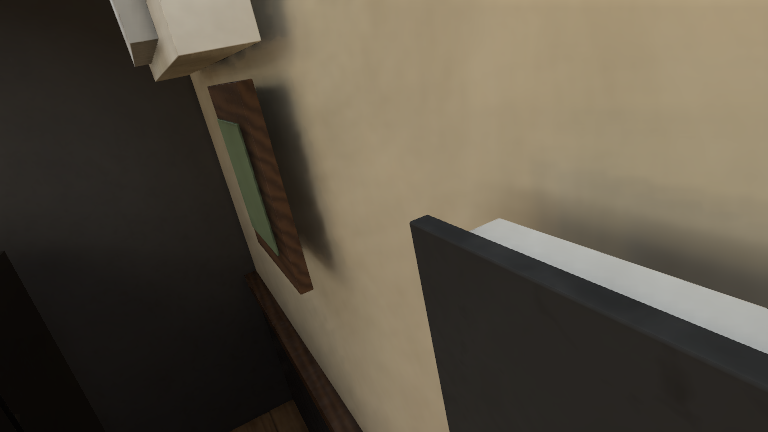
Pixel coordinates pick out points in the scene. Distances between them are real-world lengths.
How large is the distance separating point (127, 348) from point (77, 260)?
0.76 meters

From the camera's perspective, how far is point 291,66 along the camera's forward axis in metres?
1.08

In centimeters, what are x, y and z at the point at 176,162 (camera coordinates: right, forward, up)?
(-147.2, 314.3, 38.0)

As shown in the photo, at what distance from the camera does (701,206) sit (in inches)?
13.26

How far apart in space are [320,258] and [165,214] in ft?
7.15

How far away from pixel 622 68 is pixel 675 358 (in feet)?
0.83

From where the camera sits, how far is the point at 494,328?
0.31 m

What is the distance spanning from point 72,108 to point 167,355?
1.89 meters

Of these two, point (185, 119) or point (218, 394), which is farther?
point (218, 394)

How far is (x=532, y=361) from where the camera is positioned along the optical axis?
0.28 metres

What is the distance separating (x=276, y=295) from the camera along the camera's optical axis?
295.7 centimetres

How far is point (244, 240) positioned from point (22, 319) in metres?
1.44

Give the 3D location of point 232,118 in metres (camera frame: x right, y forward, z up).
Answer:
(-0.423, 1.237, 0.272)

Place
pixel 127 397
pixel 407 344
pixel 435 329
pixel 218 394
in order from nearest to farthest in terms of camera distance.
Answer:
pixel 435 329 < pixel 407 344 < pixel 127 397 < pixel 218 394

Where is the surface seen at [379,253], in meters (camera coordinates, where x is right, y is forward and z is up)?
(-0.010, 0.980, -0.083)

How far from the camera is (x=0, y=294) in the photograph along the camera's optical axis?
2254 millimetres

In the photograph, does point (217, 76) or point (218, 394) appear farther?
point (218, 394)

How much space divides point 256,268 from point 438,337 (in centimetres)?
332.5

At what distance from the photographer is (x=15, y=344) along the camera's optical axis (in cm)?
221.1

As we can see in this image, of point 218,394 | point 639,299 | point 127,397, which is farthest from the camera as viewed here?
point 218,394

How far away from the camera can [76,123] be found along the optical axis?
282.1 centimetres

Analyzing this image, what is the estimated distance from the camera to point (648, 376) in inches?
8.07
